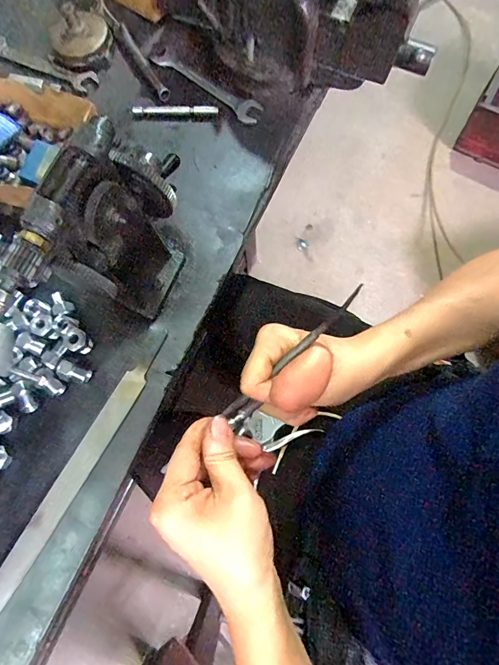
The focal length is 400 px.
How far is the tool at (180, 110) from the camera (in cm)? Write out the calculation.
Opposite edges: (131, 110), (218, 110)
Real size across the line of sight ~ 10.9 cm
Size in pixels = 218 - 131 = 87 px
Depth = focal length * real size / size in pixels = 400 * 10.9 / 87 = 50.1 cm
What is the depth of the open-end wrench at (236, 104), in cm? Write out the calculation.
Opposite edges: (156, 51), (258, 119)
Real size across the line of sight ~ 15.7 cm
Size in pixels = sqrt((258 - 156)**2 + (119 - 51)**2) = 123 px
Depth = focal length * real size / size in pixels = 400 * 15.7 / 123 = 51.1 cm
